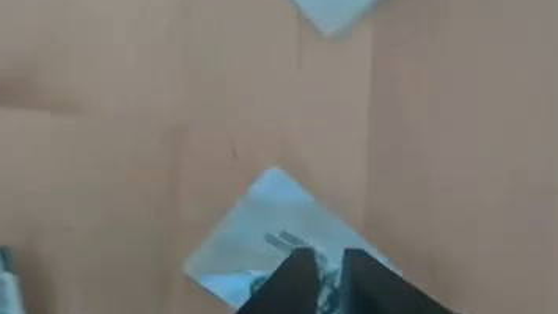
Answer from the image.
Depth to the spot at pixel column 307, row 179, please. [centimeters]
Somewhere near 12.6 centimeters.
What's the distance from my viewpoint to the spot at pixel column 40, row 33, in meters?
Roughly 0.128 meters.
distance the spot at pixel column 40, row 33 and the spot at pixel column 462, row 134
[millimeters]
It comes to 107 millimeters.
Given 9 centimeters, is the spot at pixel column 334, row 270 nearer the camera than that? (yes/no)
no
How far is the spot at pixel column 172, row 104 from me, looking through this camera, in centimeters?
About 12.7 centimeters.
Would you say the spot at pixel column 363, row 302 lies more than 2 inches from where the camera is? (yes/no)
yes
